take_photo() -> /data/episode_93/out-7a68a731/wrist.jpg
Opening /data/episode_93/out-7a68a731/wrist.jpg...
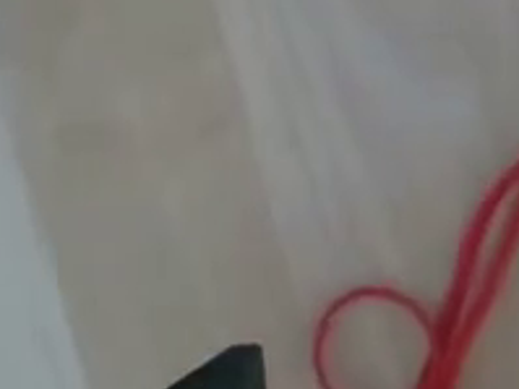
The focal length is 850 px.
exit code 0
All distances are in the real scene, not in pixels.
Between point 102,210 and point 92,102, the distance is 2.2cm.
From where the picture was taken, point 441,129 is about 16.3cm away.
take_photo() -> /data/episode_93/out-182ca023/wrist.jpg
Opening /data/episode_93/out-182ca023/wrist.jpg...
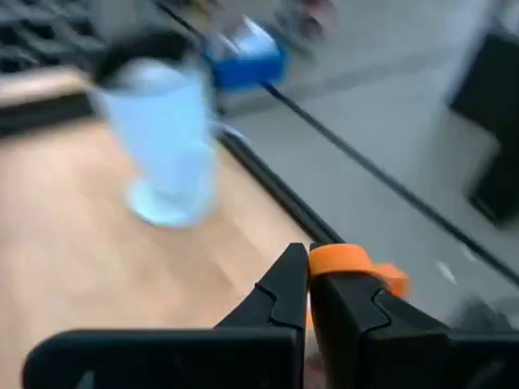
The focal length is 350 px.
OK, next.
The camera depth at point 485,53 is 211.1cm.
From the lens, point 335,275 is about 8.0cm away.
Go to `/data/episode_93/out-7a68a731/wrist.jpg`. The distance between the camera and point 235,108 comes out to 17.2cm.
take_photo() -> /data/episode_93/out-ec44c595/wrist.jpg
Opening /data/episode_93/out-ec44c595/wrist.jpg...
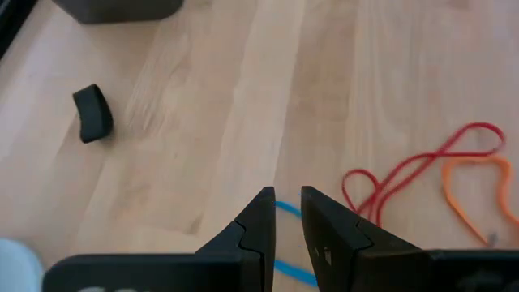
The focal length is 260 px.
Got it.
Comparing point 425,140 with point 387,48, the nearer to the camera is point 425,140.
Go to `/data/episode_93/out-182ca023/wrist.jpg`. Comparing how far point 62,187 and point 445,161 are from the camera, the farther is point 445,161.
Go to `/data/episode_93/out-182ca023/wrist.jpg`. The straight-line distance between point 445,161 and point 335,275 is 216.3cm.
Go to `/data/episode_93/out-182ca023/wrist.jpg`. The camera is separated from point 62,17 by 182.5cm.
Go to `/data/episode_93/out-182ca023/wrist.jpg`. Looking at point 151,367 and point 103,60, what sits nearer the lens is point 151,367.
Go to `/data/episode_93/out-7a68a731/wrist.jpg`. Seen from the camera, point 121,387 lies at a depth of 17.7cm.
